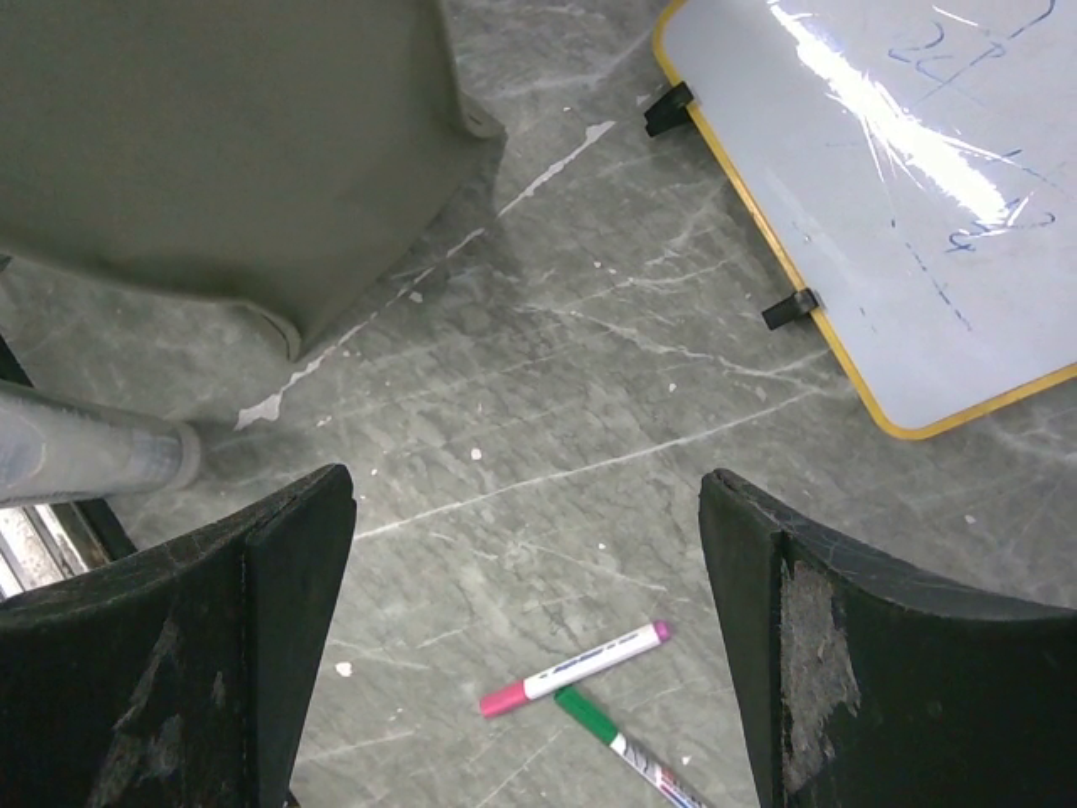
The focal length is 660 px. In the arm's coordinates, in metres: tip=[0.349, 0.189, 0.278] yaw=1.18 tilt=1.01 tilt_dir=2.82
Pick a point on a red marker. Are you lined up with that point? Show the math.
Red marker: at (572, 669)
Where the gripper would land, going straight down: (595, 480)
Offset right in the picture ≈ -0.014 m
Offset up in the picture ≈ -0.112 m
Picture right, in the arm's axes = (cos(yaw), sin(yaw)) = (cos(1.18), sin(1.18)) = (0.381, 0.925)
Picture up, in the arm's axes = (-sin(yaw), cos(yaw)) = (-0.925, 0.381)
Move = offset right · picture right + offset up · picture up = -0.014 · (0.381, 0.925) + (-0.112) · (-0.925, 0.381) = (0.098, -0.056) m
New position = tip + move = (0.349, 0.189) + (0.098, -0.056) = (0.447, 0.133) m
Distance to move = √(0.098² + (-0.056)²) = 0.113 m
Lined up (within 0.02 m)? 0.113 ≥ 0.02, so no
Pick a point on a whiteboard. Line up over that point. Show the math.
Whiteboard: at (911, 186)
Where the gripper would land, going straight down: (595, 480)
Offset right in the picture ≈ 0.173 m
Offset up in the picture ≈ 0.155 m
Picture right, in the arm's axes = (cos(yaw), sin(yaw)) = (cos(1.18), sin(1.18)) = (0.381, 0.925)
Picture up, in the arm's axes = (-sin(yaw), cos(yaw)) = (-0.925, 0.381)
Move = offset right · picture right + offset up · picture up = 0.173 · (0.381, 0.925) + 0.155 · (-0.925, 0.381) = (-0.077, 0.219) m
New position = tip + move = (0.349, 0.189) + (-0.077, 0.219) = (0.272, 0.408) m
Distance to move = √((-0.077)² + 0.219²) = 0.232 m
Lined up before moving (within 0.02 m)? 0.232 ≥ 0.02, so no
